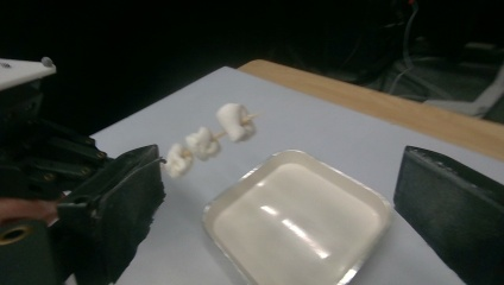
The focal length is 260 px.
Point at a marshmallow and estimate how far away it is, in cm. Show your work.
Pixel: (235, 121)
Endpoints: (227, 104), (244, 139)
Size in pixels = √((244 − 227)² + (139 − 104)²) = 39 px
Actual size ≈ 2.6 cm
Distance from the camera = focal length × actual size / size in pixels = 260 × 2.6 / 39 = 17.3 cm
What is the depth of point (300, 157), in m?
0.325
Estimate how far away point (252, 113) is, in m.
0.443
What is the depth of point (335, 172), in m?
0.291
